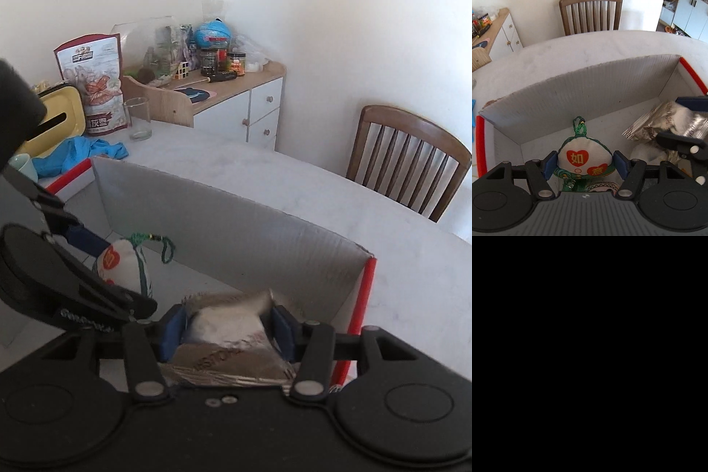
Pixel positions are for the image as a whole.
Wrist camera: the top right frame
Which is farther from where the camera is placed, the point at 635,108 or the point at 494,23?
the point at 494,23

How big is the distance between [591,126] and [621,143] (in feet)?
0.177

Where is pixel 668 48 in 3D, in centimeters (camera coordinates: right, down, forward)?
(25.0, -22.2, 33.8)

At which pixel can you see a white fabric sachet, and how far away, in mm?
(583, 145), 126 mm

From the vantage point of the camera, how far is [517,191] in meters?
0.055

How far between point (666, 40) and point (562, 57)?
35.9cm

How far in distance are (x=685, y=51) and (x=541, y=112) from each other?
48.8 cm

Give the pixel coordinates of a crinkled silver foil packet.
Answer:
(645, 127)

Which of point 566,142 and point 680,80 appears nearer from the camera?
point 566,142

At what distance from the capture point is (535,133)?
0.643ft

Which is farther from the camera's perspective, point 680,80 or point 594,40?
point 594,40

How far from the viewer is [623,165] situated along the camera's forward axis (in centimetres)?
10.7

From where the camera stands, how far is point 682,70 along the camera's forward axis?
157 mm

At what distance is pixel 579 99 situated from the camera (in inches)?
6.72

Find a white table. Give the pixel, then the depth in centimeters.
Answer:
(569, 54), 30.9 centimeters

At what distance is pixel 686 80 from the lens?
158mm

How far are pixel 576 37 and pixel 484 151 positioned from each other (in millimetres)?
370

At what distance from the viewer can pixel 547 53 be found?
314 mm

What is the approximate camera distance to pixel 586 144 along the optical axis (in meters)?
0.127

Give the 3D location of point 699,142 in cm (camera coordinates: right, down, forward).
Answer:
(8.5, 1.8, 7.8)

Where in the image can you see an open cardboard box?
[587, 94]
